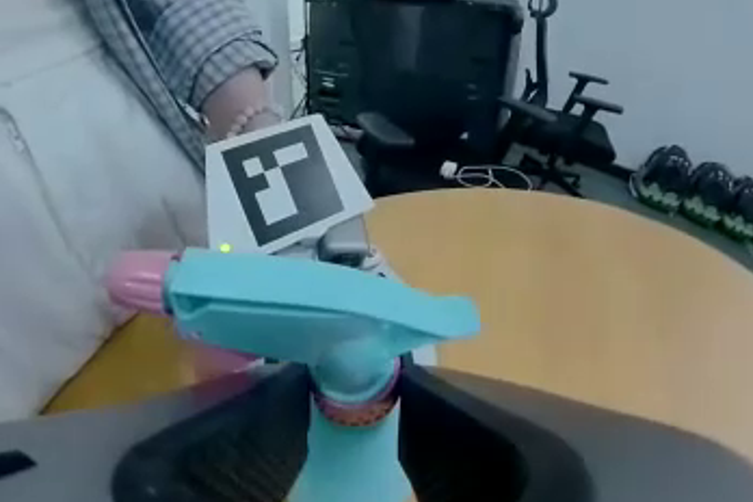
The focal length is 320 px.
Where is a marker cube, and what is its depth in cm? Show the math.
Position in the image: (286, 187)
Opposite edges: (263, 131), (298, 245)
Span in the image = √((298 − 263)² + (245 − 131)²) = 119 px
Physical span ≈ 6.2 cm
Distance from the camera = focal length × physical span / span in the image = 320 × 6.2 / 119 = 16.7 cm
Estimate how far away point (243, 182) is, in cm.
15.4
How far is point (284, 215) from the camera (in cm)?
15.9
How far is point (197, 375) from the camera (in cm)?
22.8
